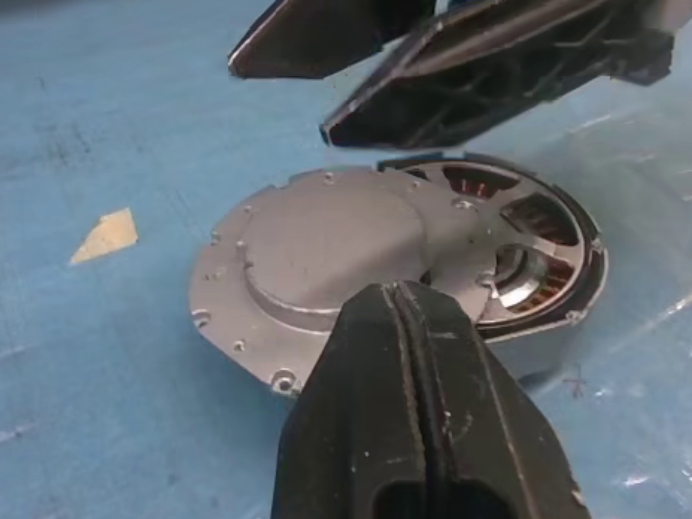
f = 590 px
- Estimate the distance between the camera and the small paper scrap @ (103, 234).
- 24.8 centimeters
- From where the camera stands, is the motor housing @ (540, 290) or point (114, 58) closer?
- the motor housing @ (540, 290)
- How far does the motor housing @ (540, 290) sit from point (12, 321)?
- 18.6 centimeters
- depth of the lid @ (324, 251)
- 17.3 centimeters
- The lid @ (324, 251) to the small paper scrap @ (103, 234), how far?
- 12.2 centimeters
